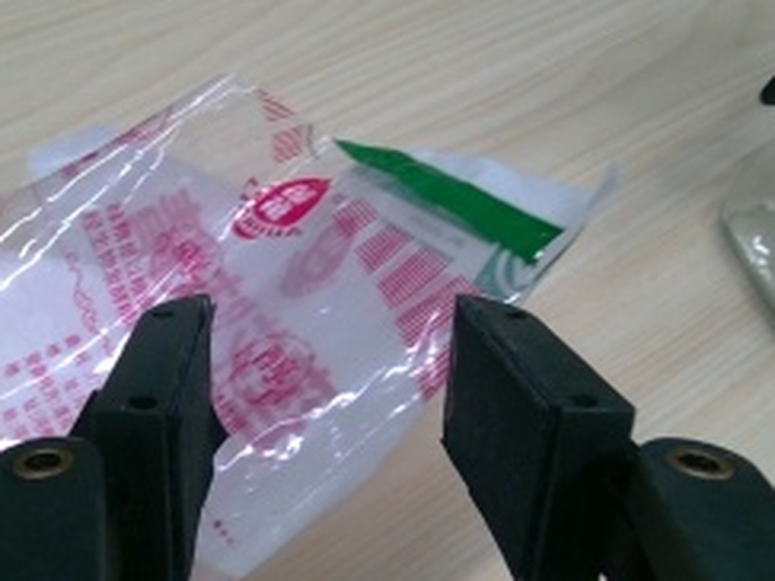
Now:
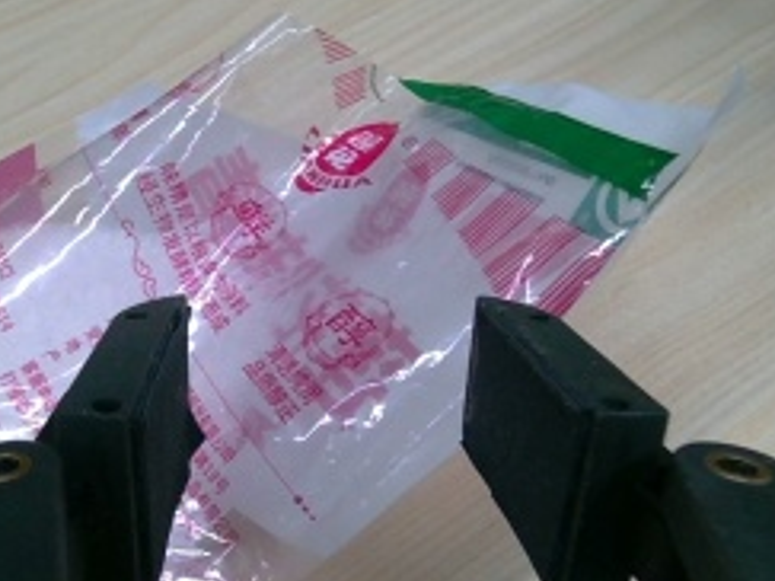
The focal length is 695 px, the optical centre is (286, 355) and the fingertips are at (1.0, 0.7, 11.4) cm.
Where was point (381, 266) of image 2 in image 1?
[306, 310]
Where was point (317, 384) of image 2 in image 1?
[241, 417]
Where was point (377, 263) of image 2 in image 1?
[304, 307]
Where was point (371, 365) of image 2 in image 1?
[292, 401]
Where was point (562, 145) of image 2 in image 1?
[472, 212]
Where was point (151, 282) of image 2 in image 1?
[91, 314]
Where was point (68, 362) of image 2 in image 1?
[7, 384]
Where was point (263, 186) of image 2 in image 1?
[202, 229]
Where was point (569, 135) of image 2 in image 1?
[477, 204]
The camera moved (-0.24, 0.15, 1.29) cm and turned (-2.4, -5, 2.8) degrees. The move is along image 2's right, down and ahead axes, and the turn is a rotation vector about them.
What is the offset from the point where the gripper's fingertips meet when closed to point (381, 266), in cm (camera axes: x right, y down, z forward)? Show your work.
Match in image 1: (306, 310)
Lens distortion: small
Without the rotation = (306, 310) rotated by (2.4, 5, -2.8) degrees = (364, 278)
Parallax in x = 364 - 381 = -17 px
Pixels from centre = 364 - 286 = 78 px
Depth = (focal length · move right - pixels from centre · move ahead) / parallax = (695 · (-0.24) - 78 · 1.29) / (-17) = (-166.8 - 100.62) / (-17) = -267.42 / (-17) = 15.7 cm
Right of the camera = (x - centre x) · depth / focal length = (381 - 286) · 15.7 / 695 = 2.1 cm
Down from the camera = (y - centre y) · depth / focal length = (266 - 355) · 15.7 / 695 = -2.0 cm
Offset = (right, down, depth) - fingertips = (2.1, -2.0, 15.7) - (1.0, 0.7, 11.4) = (1.1, -2.7, 4.3) cm
Is that point where the fingertips would close? no
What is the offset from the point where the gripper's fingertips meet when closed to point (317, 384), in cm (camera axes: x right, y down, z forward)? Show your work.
Match in image 1: (241, 417)
Lens distortion: small
Without the rotation = (241, 417) rotated by (2.4, 5, -2.8) degrees = (304, 388)
Parallax in x = 304 - 317 = -13 px
Pixels from centre = 304 - 286 = 18 px
Depth = (focal length · move right - pixels from centre · move ahead) / parallax = (695 · (-0.24) - 18 · 1.29) / (-13) = (-166.8 - 23.22) / (-13) = -190.02 / (-13) = 14.6 cm
Right of the camera = (x - centre x) · depth / focal length = (317 - 286) · 14.6 / 695 = 0.7 cm
Down from the camera = (y - centre y) · depth / focal length = (384 - 355) · 14.6 / 695 = 0.6 cm
Offset = (right, down, depth) - fingertips = (0.7, 0.6, 14.6) - (1.0, 0.7, 11.4) = (-0.3, -0.1, 3.2) cm
Is that point where the fingertips would close? no
